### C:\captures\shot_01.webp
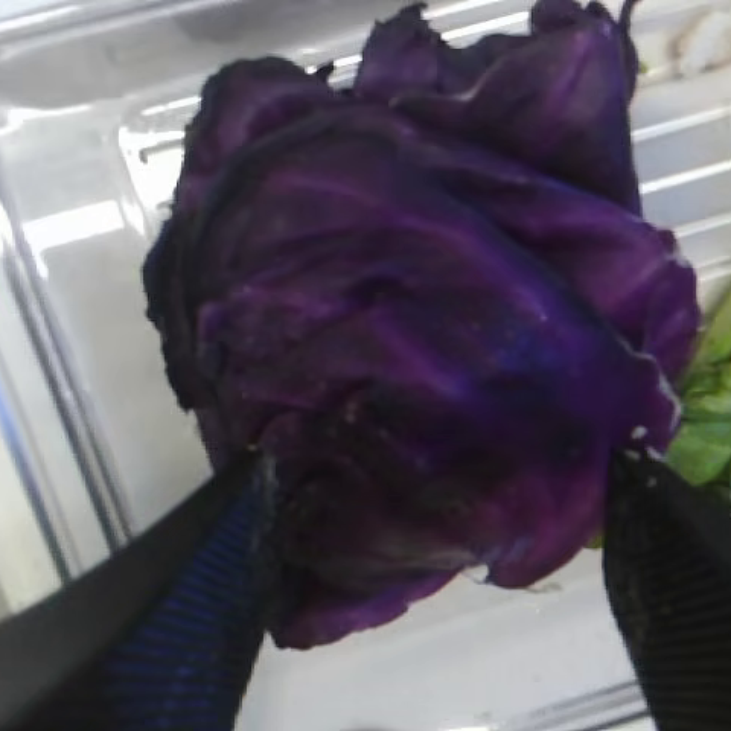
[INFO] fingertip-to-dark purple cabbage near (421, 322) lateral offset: 0.4 cm to the left
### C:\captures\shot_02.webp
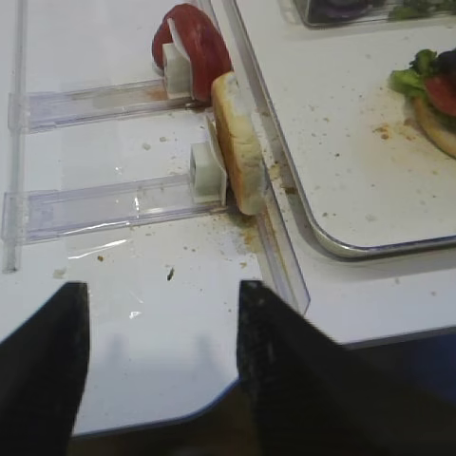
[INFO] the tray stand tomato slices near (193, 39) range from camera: 34.2 cm
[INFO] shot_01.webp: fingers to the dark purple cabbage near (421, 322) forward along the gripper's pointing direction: 1.7 cm
